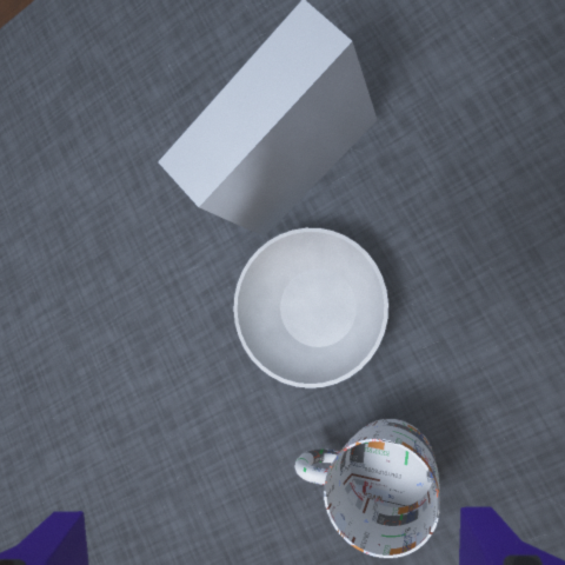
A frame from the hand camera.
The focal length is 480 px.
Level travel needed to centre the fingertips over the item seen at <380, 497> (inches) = 2.4
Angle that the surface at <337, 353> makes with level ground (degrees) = 39
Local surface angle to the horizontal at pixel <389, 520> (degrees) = 87
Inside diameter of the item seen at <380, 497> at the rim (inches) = 2.7
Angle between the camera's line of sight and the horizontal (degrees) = 71
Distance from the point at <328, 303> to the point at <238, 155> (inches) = 5.9
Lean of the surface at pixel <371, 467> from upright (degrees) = 90
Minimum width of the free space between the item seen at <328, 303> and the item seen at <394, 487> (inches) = 1.5
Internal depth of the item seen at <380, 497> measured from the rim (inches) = 2.8
